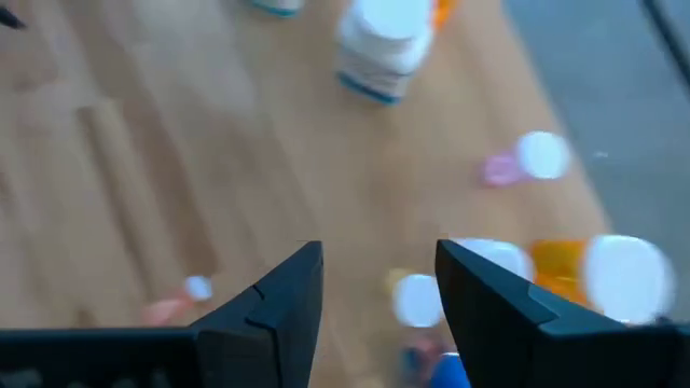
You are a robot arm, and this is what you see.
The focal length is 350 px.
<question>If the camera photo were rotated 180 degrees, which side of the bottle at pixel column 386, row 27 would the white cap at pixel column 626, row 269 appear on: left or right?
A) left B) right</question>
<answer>A)</answer>
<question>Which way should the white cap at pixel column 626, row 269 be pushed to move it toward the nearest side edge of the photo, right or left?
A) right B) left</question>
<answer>A)</answer>
